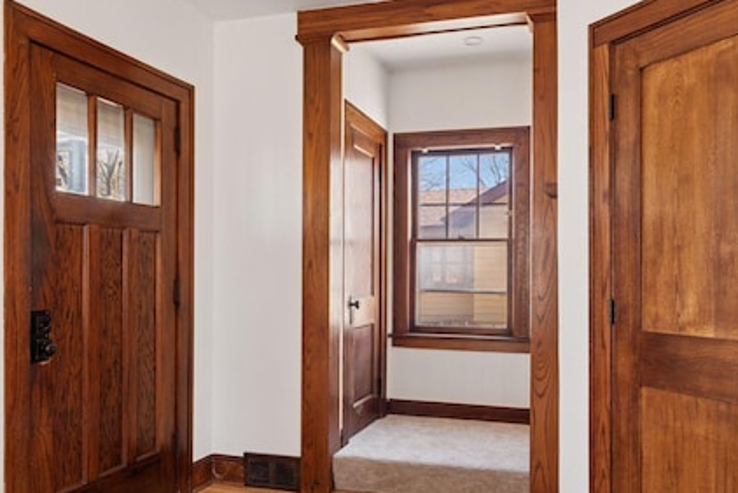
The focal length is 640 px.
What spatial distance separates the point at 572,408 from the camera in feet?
7.81

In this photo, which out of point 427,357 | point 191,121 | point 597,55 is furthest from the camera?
point 427,357

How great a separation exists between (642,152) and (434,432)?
243 centimetres

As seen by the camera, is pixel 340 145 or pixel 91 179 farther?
pixel 340 145

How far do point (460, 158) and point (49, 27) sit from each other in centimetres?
275

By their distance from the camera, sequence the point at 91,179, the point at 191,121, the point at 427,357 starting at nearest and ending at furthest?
the point at 91,179, the point at 191,121, the point at 427,357

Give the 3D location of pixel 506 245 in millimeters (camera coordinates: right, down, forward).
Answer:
(976, -4, 4460)

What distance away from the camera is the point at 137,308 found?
10.2 feet

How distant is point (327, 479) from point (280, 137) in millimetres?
1884

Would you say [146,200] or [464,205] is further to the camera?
[464,205]

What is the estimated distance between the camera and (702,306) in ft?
6.29

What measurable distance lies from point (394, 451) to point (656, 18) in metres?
2.53

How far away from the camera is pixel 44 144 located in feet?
8.56

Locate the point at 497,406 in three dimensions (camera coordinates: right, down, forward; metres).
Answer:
(0.89, 1.11, 4.31)

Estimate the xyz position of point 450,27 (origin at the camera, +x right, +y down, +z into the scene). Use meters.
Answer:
(0.42, -1.13, 3.33)

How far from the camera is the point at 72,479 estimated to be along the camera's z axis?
2.71 metres

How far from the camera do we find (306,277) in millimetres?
3479

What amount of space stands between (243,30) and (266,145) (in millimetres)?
663

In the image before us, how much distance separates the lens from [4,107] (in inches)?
95.4

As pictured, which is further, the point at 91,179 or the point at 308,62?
the point at 308,62

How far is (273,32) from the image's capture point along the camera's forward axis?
3.62 metres

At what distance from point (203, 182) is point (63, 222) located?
1002mm

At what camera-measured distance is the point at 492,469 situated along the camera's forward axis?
10.5 ft
